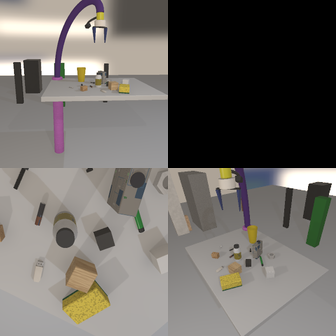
From this vantage point, how far off is the block at (80, 275), in m? 0.413 meters.
is the camera less than 0.86 meters away from pixel (22, 285) Yes.
Give the depth of the battery at (40, 214) relative to the camera. I need it in m. 0.395 meters.
Of the coin at (137, 180) and the cube at (104, 239), which lies nearer to the camera? The coin.
Please tell me whether the bottle at (65, 229) or pixel (64, 317) is farther from the camera. Pixel (64, 317).
the box at (124, 189) further from lens than the bolt at (21, 174) No.
